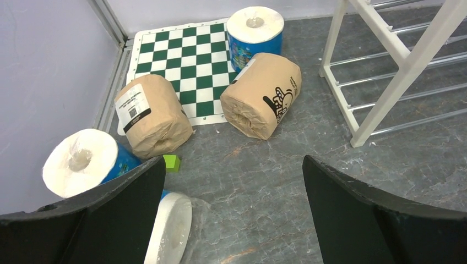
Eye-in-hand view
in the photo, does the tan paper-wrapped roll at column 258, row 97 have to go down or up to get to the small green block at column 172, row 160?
down
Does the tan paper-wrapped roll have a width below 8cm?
Nope
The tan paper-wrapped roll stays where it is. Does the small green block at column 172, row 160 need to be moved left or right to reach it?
right
